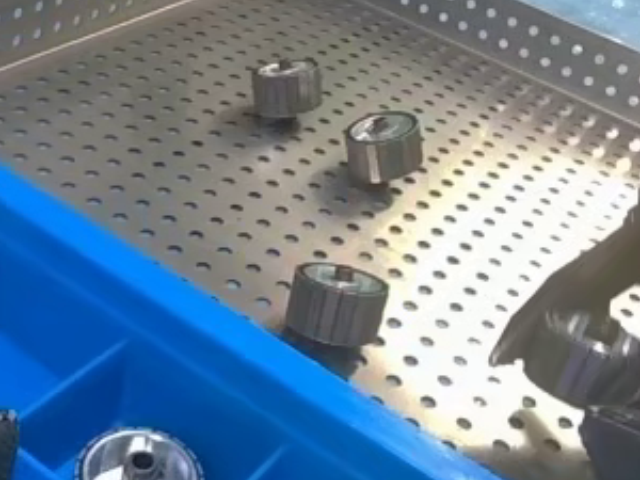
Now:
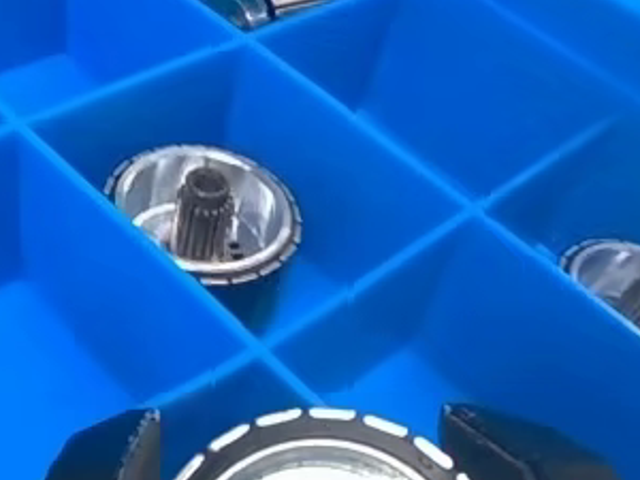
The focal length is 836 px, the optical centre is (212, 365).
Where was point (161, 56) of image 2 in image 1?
out of view
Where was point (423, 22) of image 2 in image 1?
[8, 279]
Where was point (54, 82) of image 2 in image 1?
out of view
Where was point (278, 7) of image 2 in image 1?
out of view
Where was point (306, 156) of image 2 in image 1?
out of view
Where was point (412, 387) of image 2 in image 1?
out of view
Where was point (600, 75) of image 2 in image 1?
[109, 316]
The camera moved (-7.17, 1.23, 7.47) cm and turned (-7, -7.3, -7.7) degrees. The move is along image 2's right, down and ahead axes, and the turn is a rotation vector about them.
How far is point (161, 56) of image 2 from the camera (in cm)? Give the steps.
In image 1: out of view, so can't triangulate
Estimated depth: about 17.8 cm
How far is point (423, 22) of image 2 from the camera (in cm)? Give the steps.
In image 1: (8, 279)
Lens distortion: small
Corrected for the turn = (8, 279) rotated by (7, 7.3, 7.7) degrees = (135, 157)
Disparity in x = 135 - 423 = -288 px
Pixels from centre = 135 - 212 = -77 px
Depth = (focal length * move right - pixels from centre * move ahead) / disparity = (836 * (-7.17) - (-77) * 7.47) / (-288) = (-5994.12 - (-575.19)) / (-288) = -5418.93 / (-288) = 18.8 cm
